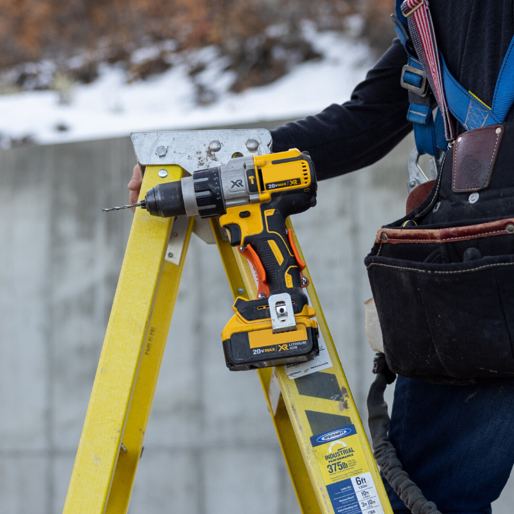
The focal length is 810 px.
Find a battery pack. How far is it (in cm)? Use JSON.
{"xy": [270, 347], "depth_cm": 93.8}
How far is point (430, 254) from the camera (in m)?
0.901
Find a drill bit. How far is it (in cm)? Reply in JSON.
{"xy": [125, 207], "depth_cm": 101.4}
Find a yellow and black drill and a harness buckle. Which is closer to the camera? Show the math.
Yellow and black drill: pixel (263, 245), depth ≈ 96.8 cm
Harness buckle: pixel (414, 80), depth ≈ 107.6 cm
Depths: 96.8 < 107.6
Closer to the camera: yellow and black drill
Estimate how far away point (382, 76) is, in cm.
120.2
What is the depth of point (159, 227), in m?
1.009
